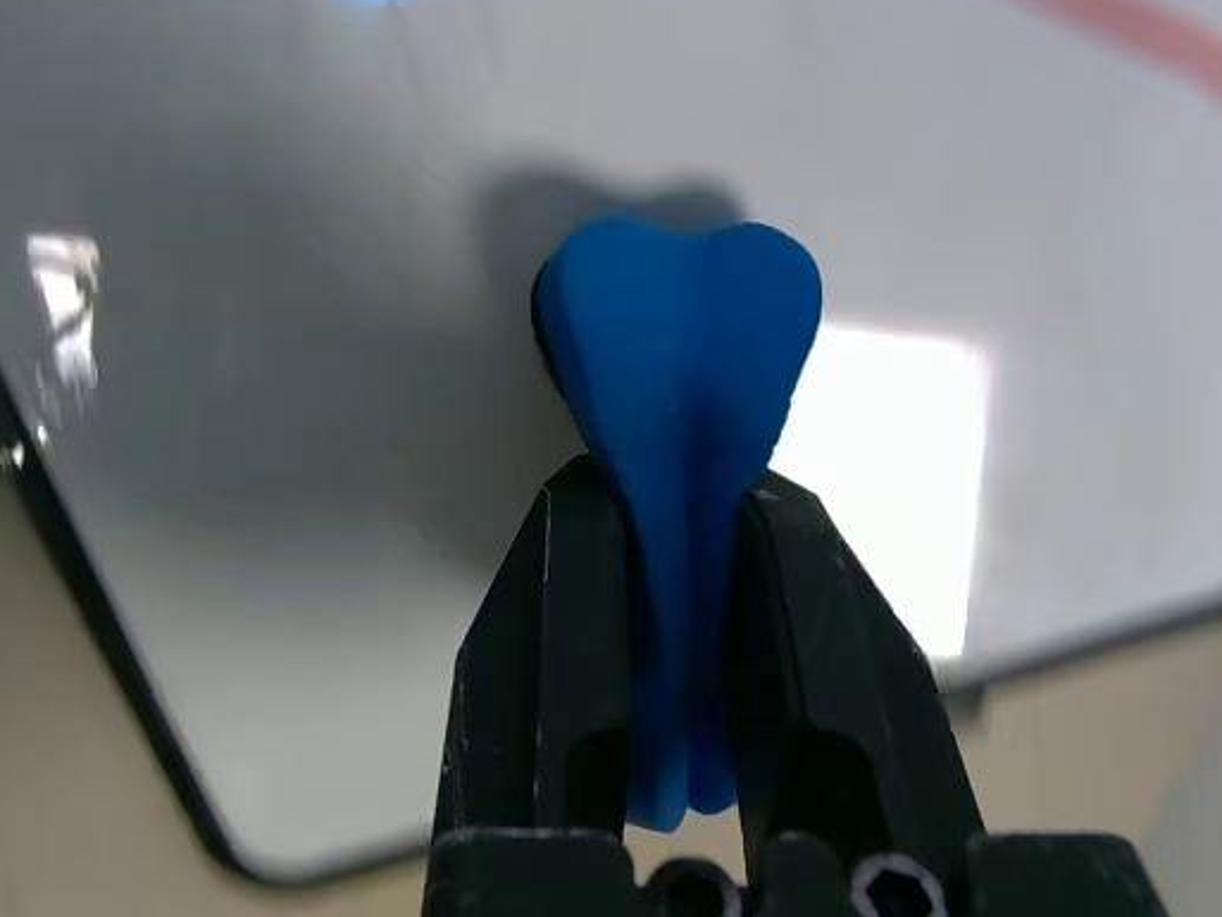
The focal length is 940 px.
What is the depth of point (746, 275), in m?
0.107
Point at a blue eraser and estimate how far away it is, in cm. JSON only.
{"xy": [680, 337], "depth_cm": 10.6}
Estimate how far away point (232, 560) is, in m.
0.129
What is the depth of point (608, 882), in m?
0.061
